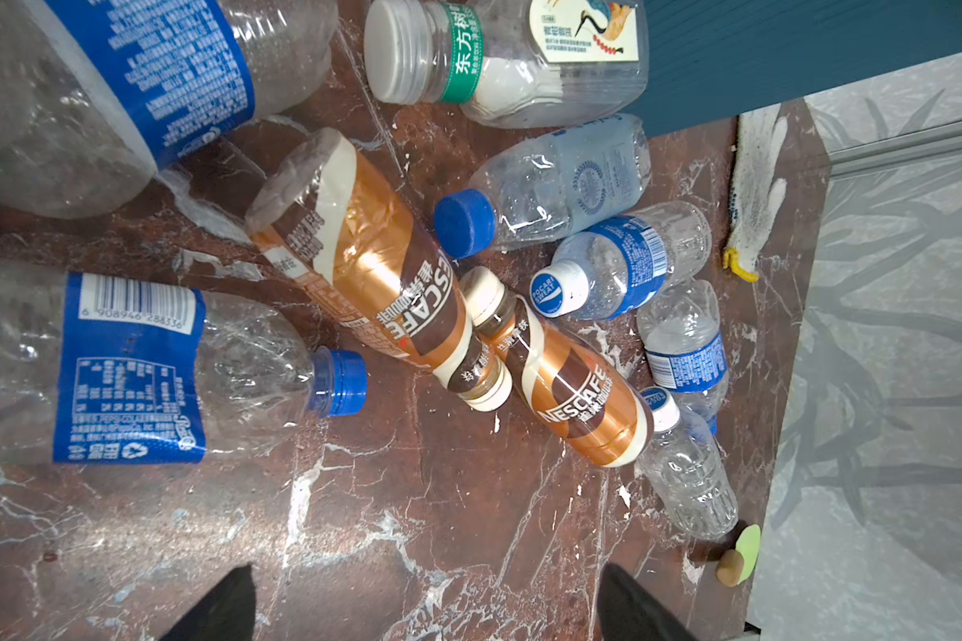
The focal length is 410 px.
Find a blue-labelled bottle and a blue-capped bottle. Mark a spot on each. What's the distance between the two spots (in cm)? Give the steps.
Blue-labelled bottle: pixel (566, 179), depth ≈ 22.8 cm
Blue-capped bottle: pixel (16, 362), depth ≈ 11.7 cm
Offset in the image plane ≈ 21.9 cm
Depth offset = 22.8 - 11.7 = 11.1 cm
Distance = sqrt(offset in the image plane^2 + depth offset^2) = sqrt(21.9^2 + 11.1^2) = 24.6 cm
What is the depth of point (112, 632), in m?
0.173
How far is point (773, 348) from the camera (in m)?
0.575
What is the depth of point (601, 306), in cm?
26.6
